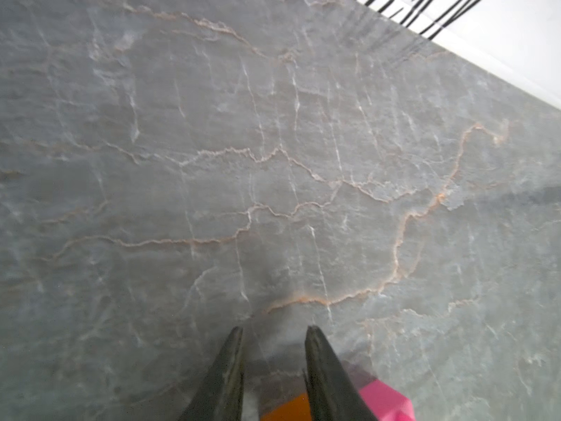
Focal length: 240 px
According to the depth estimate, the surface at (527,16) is 18 centimetres from the camera.
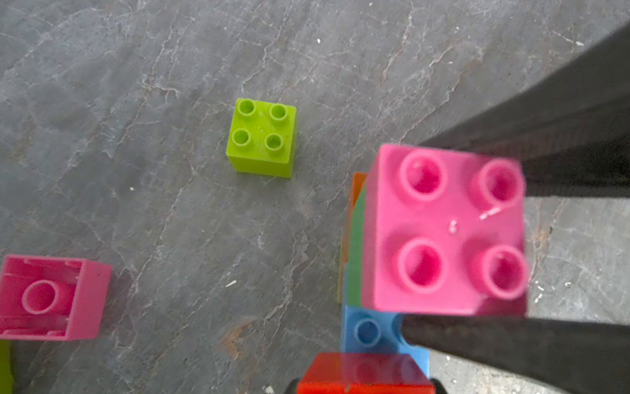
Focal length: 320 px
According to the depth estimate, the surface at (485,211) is 6 centimetres from the camera.
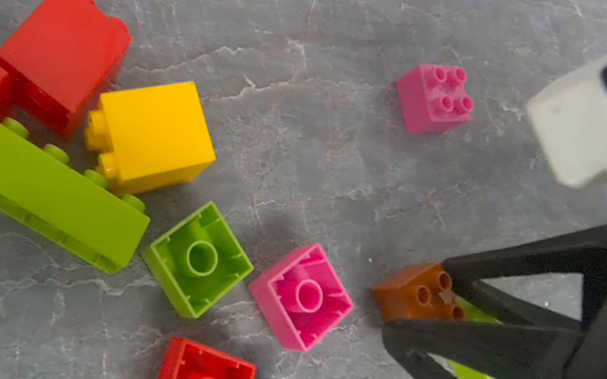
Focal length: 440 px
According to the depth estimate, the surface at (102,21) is 16 centimetres from the camera.
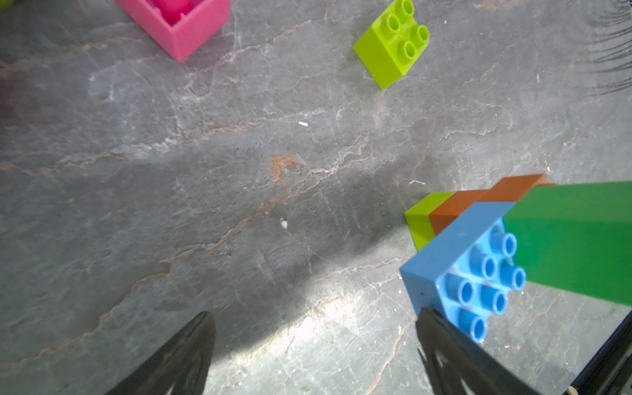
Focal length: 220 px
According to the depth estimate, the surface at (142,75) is 9 centimetres from the camera.
